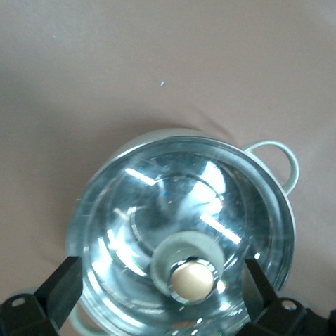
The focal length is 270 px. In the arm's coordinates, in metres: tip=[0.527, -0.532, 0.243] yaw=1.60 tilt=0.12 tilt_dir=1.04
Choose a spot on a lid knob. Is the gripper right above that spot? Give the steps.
Lid knob: pixel (192, 280)
Spot straight below the gripper: (157, 195)
Gap right in the picture ≈ 0.025 m
Gap up in the picture ≈ -0.036 m
Picture right, in the arm's axes = (cos(yaw), sin(yaw)) = (cos(1.60), sin(1.60)) = (-0.029, 1.000)
Picture up, in the arm's axes = (-sin(yaw), cos(yaw)) = (-1.000, -0.029)
Move = gap right × picture right + gap up × picture up = 0.025 × (-0.029, 1.000) + (-0.036) × (-1.000, -0.029) = (0.035, 0.026) m
New position = tip + move = (0.527, -0.532) + (0.035, 0.026) = (0.562, -0.506) m
Distance to move = √(0.035² + 0.026²) = 0.044 m
Lined up (within 0.02 m)? 0.044 ≥ 0.02, so no
